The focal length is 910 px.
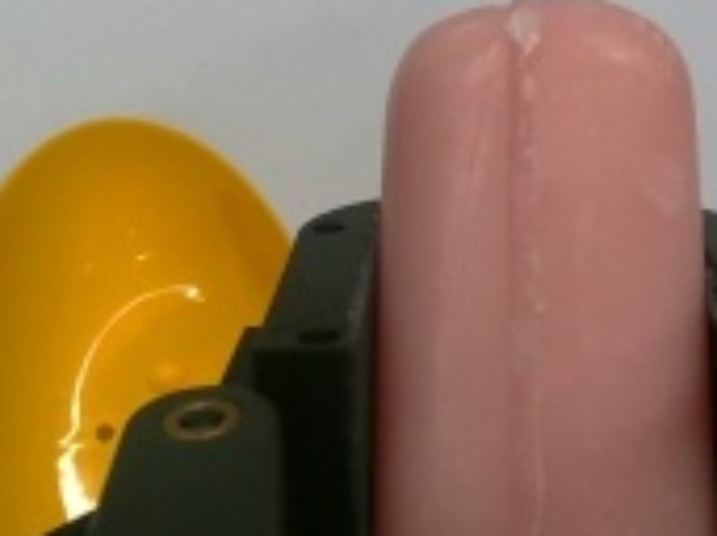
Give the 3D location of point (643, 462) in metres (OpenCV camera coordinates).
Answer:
(0.025, 0.017, 0.077)

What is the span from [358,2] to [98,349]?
0.13 meters

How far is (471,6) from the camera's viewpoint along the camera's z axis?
27.2 cm

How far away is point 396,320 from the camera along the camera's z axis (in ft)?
0.28

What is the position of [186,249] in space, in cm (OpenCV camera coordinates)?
(-3.6, -0.4, 19.9)

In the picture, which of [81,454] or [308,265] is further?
[81,454]

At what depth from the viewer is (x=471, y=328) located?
0.08 metres

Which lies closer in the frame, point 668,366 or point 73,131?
point 668,366

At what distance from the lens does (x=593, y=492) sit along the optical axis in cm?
7.6

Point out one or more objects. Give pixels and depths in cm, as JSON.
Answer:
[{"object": "yellow spoon-like bowl", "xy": [98, 345], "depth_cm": 19.9}]

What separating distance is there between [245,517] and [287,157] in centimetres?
19.1

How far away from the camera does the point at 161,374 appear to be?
200 mm

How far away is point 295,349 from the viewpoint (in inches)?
3.14

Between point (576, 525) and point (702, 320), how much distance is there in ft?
0.08

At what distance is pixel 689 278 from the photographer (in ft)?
0.28

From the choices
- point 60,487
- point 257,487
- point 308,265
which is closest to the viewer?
point 257,487

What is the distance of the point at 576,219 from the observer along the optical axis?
0.271ft

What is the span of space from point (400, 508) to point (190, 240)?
12.6cm
